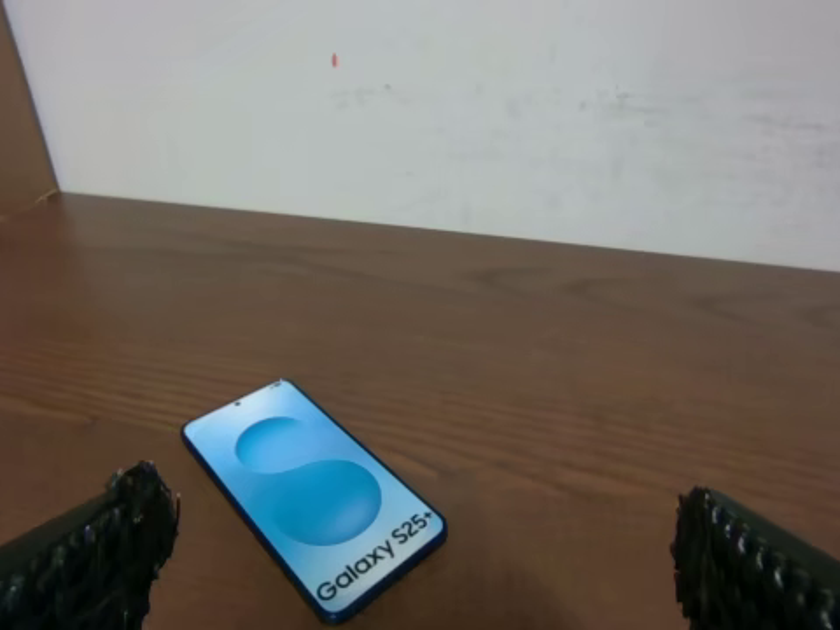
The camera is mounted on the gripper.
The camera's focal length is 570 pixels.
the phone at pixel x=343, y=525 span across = 7.4 cm.
